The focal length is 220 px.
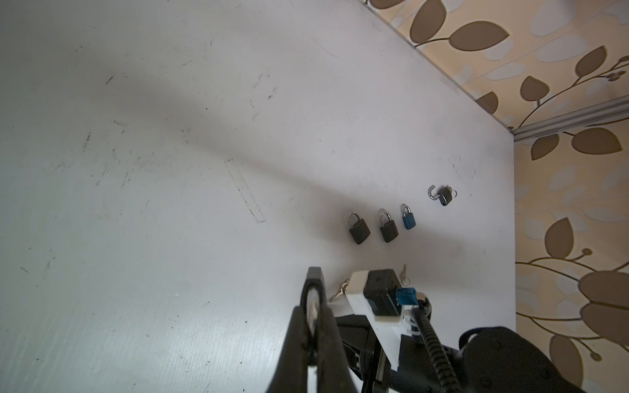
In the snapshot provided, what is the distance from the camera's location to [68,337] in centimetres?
20.7

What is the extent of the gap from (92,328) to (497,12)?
0.794 m

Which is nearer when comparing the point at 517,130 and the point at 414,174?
the point at 414,174

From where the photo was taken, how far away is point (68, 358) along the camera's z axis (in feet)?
0.674

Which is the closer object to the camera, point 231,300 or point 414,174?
point 231,300

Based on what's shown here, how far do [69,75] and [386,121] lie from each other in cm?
45.5

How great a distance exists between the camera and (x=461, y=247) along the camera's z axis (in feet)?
1.710

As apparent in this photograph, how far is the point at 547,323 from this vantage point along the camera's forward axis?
23.71 inches

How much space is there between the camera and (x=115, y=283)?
0.226 meters

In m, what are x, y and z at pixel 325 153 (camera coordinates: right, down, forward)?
(0.019, -0.067, 0.366)

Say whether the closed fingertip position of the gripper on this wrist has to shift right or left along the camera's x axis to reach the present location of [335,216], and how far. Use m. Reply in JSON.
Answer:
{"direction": "right", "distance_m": 0.036}

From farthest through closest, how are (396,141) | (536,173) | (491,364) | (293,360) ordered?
(536,173) > (396,141) > (491,364) > (293,360)

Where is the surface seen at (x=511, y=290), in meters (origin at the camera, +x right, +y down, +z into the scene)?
(0.553, 0.246, 0.611)

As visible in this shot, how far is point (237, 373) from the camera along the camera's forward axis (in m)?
0.270

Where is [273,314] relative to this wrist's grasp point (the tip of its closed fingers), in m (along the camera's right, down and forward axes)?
(-0.055, 0.100, 0.204)

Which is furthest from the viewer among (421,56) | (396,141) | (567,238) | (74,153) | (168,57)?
(567,238)

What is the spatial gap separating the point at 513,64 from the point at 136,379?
35.10 inches

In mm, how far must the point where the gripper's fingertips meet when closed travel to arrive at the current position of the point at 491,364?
164

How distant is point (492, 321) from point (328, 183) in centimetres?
55.8

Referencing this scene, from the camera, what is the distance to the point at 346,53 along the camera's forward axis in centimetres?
41.3

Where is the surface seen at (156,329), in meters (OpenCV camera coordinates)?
(-0.171, 0.136, 0.238)

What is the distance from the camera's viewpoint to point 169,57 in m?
0.272

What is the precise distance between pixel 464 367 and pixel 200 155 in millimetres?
327

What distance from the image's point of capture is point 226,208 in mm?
284

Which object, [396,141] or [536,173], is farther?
[536,173]

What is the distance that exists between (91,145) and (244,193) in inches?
6.34

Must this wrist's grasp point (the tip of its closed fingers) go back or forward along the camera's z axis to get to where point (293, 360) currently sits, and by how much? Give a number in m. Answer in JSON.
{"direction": "back", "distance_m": 0.028}
